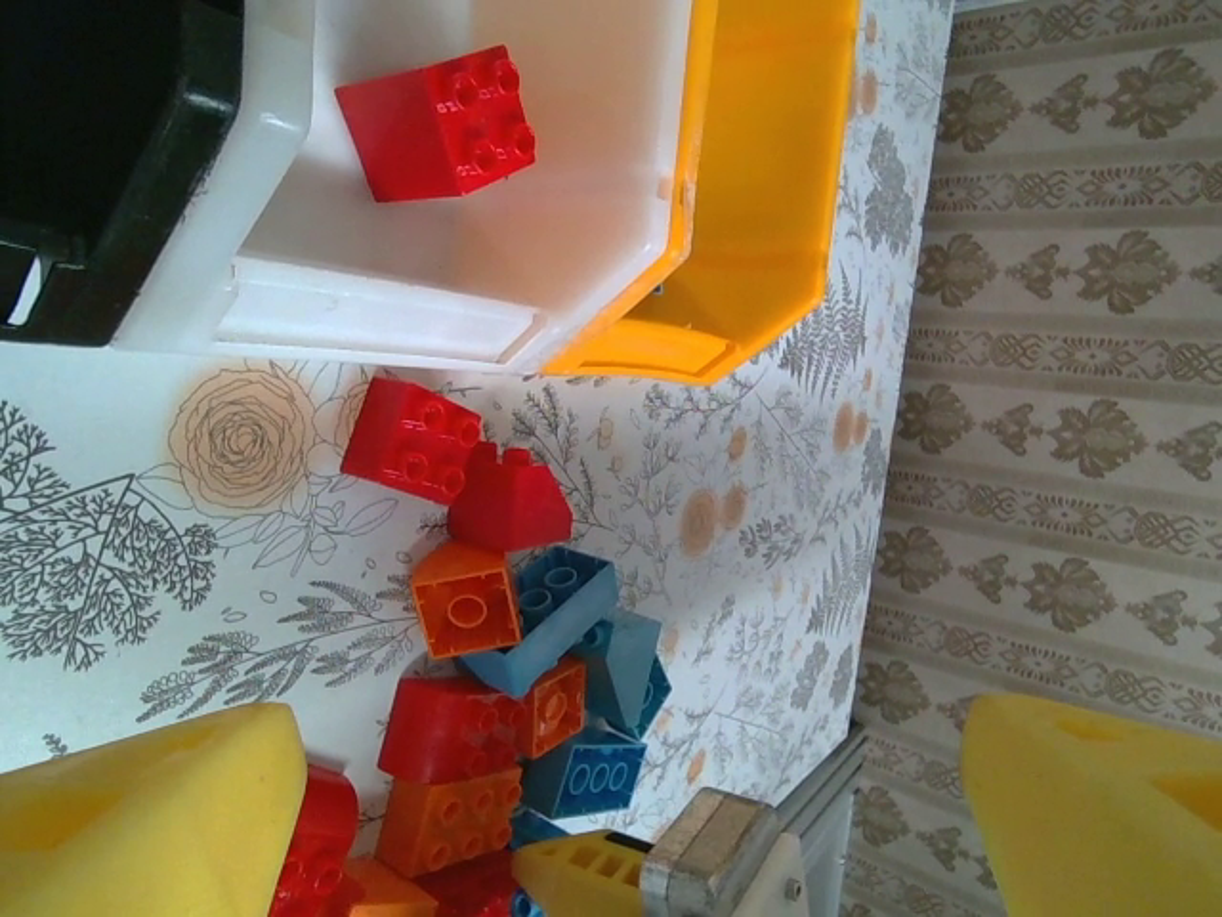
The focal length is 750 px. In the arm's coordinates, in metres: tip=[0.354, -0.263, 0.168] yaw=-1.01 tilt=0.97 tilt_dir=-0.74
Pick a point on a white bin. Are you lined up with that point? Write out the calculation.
White bin: pixel (382, 306)
Going straight down, the gripper lands at: (123, 528)
Error right in the picture ≈ 0.049 m
Error up in the picture ≈ 0.052 m
Picture right, in the arm's axes = (cos(yaw), sin(yaw)) = (cos(-1.01), sin(-1.01)) = (0.532, -0.847)
Picture up, in the arm's axes = (-sin(yaw), cos(yaw)) = (0.847, 0.532)
Move = error right · picture right + error up · picture up = 0.049 · (0.532, -0.847) + 0.052 · (0.847, 0.532) = (0.070, -0.014) m
New position = tip + move = (0.354, -0.263) + (0.070, -0.014) = (0.424, -0.277) m
Distance to move = √(0.070² + (-0.014)²) = 0.071 m
Lined up (within 0.02 m)? 0.071 ≥ 0.02, so no
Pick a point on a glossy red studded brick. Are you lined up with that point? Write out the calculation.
Glossy red studded brick: pixel (440, 121)
Going straight down, the gripper lands at: (123, 528)
Error right in the picture ≈ 0.071 m
Error up in the picture ≈ 0.097 m
Picture right, in the arm's axes = (cos(yaw), sin(yaw)) = (cos(-1.01), sin(-1.01)) = (0.532, -0.847)
Picture up, in the arm's axes = (-sin(yaw), cos(yaw)) = (0.847, 0.532)
Move = error right · picture right + error up · picture up = 0.071 · (0.532, -0.847) + 0.097 · (0.847, 0.532) = (0.120, -0.009) m
New position = tip + move = (0.354, -0.263) + (0.120, -0.009) = (0.474, -0.272) m
Distance to move = √(0.120² + (-0.009)²) = 0.120 m
Lined up (within 0.02 m)? 0.120 ≥ 0.02, so no
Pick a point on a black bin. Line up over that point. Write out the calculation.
Black bin: pixel (96, 172)
Going straight down, the gripper lands at: (123, 528)
Error right in the picture ≈ -0.014 m
Error up in the picture ≈ 0.076 m
Picture right, in the arm's axes = (cos(yaw), sin(yaw)) = (cos(-1.01), sin(-1.01)) = (0.532, -0.847)
Picture up, in the arm's axes = (-sin(yaw), cos(yaw)) = (0.847, 0.532)
Move = error right · picture right + error up · picture up = -0.014 · (0.532, -0.847) + 0.076 · (0.847, 0.532) = (0.057, 0.052) m
New position = tip + move = (0.354, -0.263) + (0.057, 0.052) = (0.411, -0.211) m
Distance to move = √(0.057² + 0.052²) = 0.077 m
Lined up already (within 0.02 m)? 0.077 ≥ 0.02, so no
